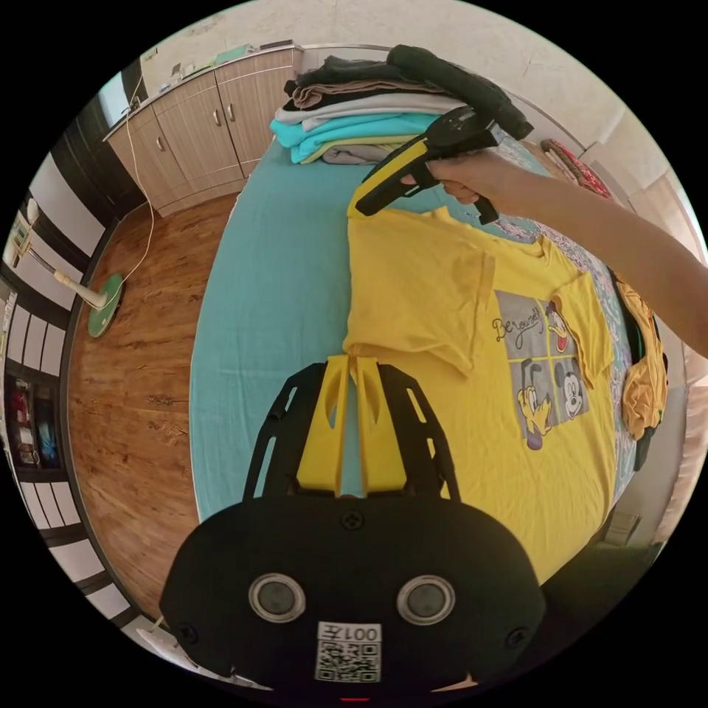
Question: Tell me the distance from the camera to the spot at (276, 466).
Answer: Roughly 6 cm.

Question: Find any shirt. Give the pixel, then the depth in centimetres. Write can't see it for anything that's not in the picture.
Answer: (473, 384), 18 cm

